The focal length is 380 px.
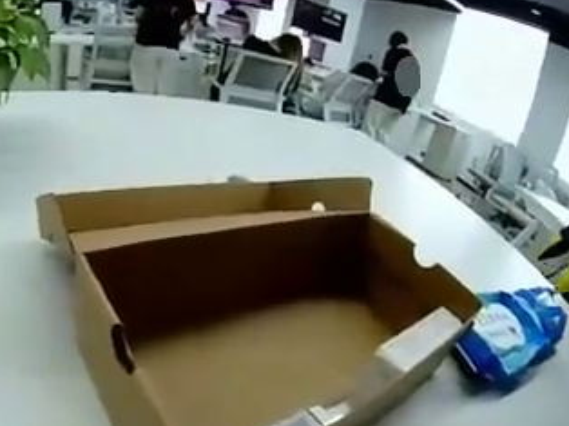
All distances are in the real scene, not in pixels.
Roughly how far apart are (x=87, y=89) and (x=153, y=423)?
3.208m

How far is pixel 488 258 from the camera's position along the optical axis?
690 mm

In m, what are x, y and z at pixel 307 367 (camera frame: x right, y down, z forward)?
(0.023, 0.123, 0.296)

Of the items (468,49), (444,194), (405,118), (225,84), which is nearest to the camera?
(444,194)

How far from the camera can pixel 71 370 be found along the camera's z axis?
217 millimetres

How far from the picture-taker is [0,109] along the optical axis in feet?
2.216

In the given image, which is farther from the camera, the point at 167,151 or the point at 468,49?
the point at 468,49

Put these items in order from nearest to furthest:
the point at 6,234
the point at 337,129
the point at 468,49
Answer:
the point at 6,234
the point at 337,129
the point at 468,49

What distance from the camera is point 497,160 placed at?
3913mm

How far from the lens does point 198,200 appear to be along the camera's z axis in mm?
429

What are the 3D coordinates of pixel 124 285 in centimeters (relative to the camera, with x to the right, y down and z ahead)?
(-10.4, 4.7, 23.1)

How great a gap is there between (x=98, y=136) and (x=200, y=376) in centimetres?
52.6

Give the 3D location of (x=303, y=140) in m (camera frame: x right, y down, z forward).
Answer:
(0.053, -0.183, 0.967)

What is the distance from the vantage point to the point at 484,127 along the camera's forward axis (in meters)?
4.752

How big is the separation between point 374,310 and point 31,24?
1.951ft

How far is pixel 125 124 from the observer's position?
72.8 cm

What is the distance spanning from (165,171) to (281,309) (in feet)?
1.030

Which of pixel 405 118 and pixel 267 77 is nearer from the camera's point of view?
pixel 267 77

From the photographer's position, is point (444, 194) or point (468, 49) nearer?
point (444, 194)

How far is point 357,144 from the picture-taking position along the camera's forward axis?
1.144 meters

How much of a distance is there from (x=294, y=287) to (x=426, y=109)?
5.183 meters

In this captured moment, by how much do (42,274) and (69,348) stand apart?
0.310 ft

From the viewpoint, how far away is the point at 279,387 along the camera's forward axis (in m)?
0.268
